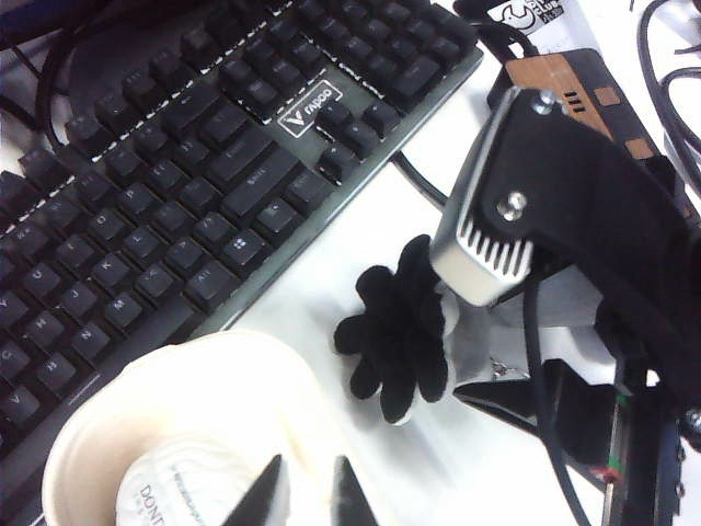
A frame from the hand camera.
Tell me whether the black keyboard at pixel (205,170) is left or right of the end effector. Left
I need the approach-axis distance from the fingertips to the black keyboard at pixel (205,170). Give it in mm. 191 millimetres
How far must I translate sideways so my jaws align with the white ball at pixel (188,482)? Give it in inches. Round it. Left: 2 inches
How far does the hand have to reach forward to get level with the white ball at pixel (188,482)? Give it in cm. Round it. 7 centimetres
